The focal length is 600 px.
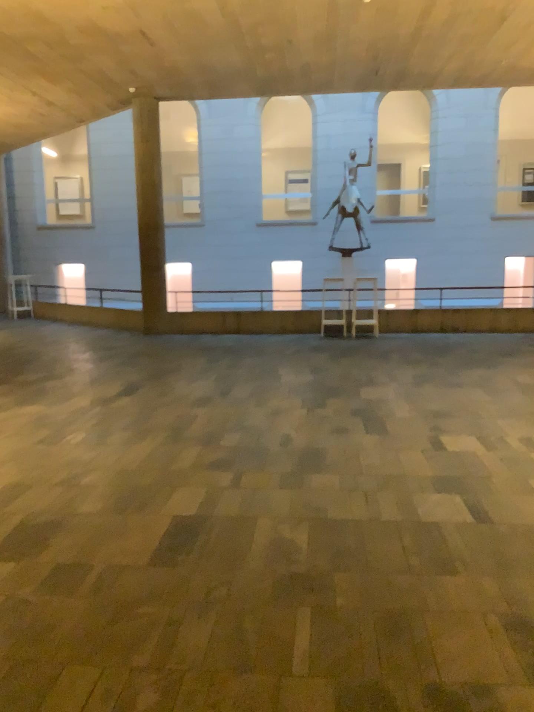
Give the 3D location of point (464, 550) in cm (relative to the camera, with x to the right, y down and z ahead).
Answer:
(105, 107, 315)

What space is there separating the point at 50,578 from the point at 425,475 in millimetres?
2552

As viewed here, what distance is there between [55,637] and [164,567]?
65 centimetres

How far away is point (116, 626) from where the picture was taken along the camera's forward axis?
8.34 ft

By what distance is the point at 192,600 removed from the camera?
8.93 ft

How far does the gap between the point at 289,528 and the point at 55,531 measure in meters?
1.34

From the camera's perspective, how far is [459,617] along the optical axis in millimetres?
2576

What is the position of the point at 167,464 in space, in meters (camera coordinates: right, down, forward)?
(-0.74, 0.87, 4.48)

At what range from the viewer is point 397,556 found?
10.2ft

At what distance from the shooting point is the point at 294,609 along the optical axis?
2648mm

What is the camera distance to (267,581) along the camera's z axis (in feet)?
9.43

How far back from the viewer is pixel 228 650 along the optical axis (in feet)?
7.77

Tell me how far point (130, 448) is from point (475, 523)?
8.91 feet

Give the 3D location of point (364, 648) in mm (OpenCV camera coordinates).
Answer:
(393, 1198, 2381)

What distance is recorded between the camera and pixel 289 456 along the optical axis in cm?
465

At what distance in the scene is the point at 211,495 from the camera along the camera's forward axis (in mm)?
3902
